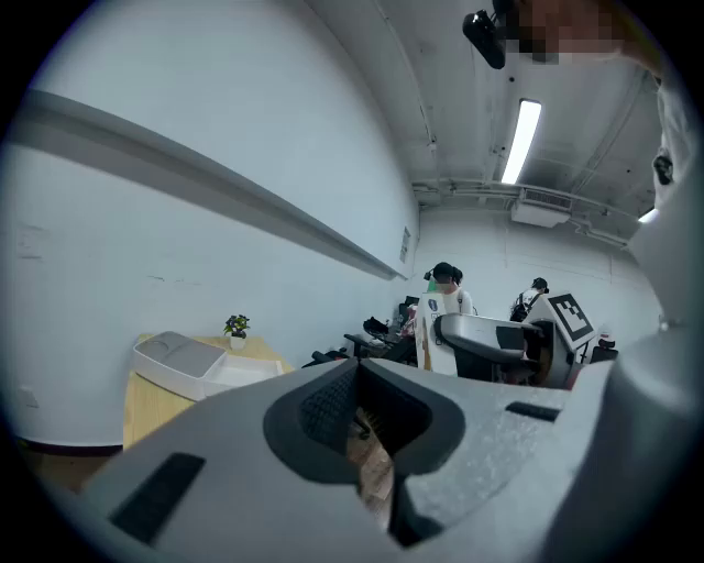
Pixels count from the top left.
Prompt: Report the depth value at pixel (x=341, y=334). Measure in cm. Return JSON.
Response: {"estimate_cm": 166.4}

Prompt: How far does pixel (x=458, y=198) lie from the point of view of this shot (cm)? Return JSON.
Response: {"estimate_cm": 288.8}

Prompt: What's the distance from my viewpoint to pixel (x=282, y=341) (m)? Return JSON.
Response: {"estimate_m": 1.039}

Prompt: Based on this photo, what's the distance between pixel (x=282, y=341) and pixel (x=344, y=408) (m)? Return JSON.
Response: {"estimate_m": 1.121}

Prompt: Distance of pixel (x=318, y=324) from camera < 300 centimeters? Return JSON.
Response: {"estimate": true}

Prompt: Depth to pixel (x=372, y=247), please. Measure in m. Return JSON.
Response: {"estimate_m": 1.640}

